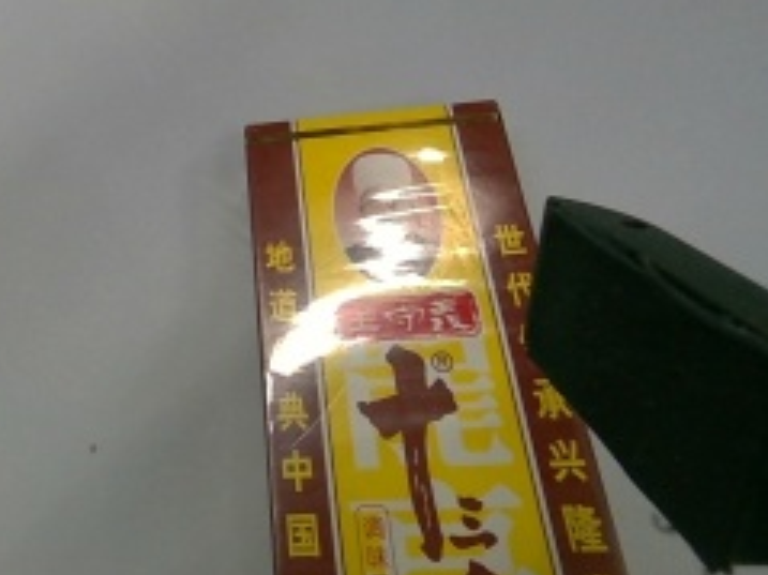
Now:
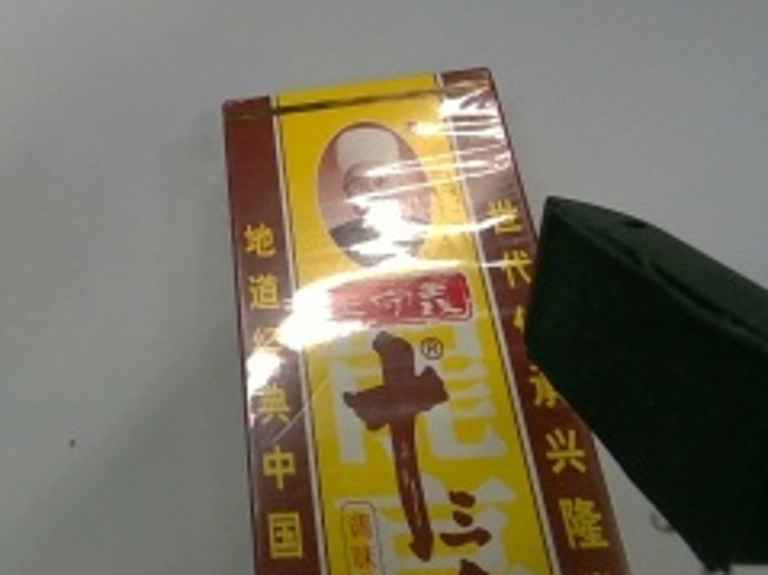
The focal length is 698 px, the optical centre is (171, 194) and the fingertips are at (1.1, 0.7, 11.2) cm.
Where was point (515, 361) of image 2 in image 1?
[521, 376]
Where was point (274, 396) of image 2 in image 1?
[293, 404]
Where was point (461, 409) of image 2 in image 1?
[469, 419]
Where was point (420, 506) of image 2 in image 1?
[431, 509]
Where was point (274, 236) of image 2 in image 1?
[293, 252]
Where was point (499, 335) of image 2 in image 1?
[505, 351]
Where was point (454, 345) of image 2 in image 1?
[463, 359]
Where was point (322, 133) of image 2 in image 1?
[339, 157]
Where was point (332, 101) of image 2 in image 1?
[349, 127]
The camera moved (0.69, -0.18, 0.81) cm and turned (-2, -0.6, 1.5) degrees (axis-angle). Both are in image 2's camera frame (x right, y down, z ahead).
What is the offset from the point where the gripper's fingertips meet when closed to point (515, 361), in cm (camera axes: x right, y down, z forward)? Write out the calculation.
Match in image 1: (521, 376)
Lens distortion: small
With the camera's turn undone = (521, 376) rotated by (2, 0.6, -1.5) degrees = (532, 342)
Disparity in y = 342 - 361 = -19 px
Pixels from centre = 342 - 194 = 148 px
Depth = (focal length * move down - pixels from centre * move ahead) / disparity = (698 * (-0.18) - 148 * 0.81) / (-19) = (-125.64 - 119.88) / (-19) = -245.52 / (-19) = 12.9 cm
Right of the camera = (x - centre x) * depth / focal length = (515 - 171) * 12.9 / 698 = 6.4 cm
Down from the camera = (y - centre y) * depth / focal length = (361 - 194) * 12.9 / 698 = 3.1 cm
From the fingertips = (right, down, depth) - fingertips = (6.4, 3.1, 12.9) - (1.1, 0.7, 11.2) = (5.3, 2.4, 1.7) cm
Would closing now pinch that exact spot? no
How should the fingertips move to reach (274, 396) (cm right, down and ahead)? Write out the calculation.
Match in image 1: (293, 404)
Lens distortion: small
With the camera's turn undone = (293, 404) rotated by (2, 0.6, -1.5) degrees = (304, 375)
Disparity in x = 304 - 274 = 30 px
Pixels from centre = 304 - 171 = 133 px
Depth = (focal length * move right - pixels from centre * move ahead) / disparity = (698 * 0.69 - 133 * 0.81) / 30 = (481.62 - 107.73) / 30 = 373.89 / 30 = 12.5 cm
Right of the camera = (x - centre x) * depth / focal length = (274 - 171) * 12.5 / 698 = 1.8 cm
Down from the camera = (y - centre y) * depth / focal length = (396 - 194) * 12.5 / 698 = 3.6 cm
From the fingertips = (right, down, depth) - fingertips = (1.8, 3.6, 12.5) - (1.1, 0.7, 11.2) = (0.7, 2.9, 1.3) cm
Would closing now pinch that exact spot? no
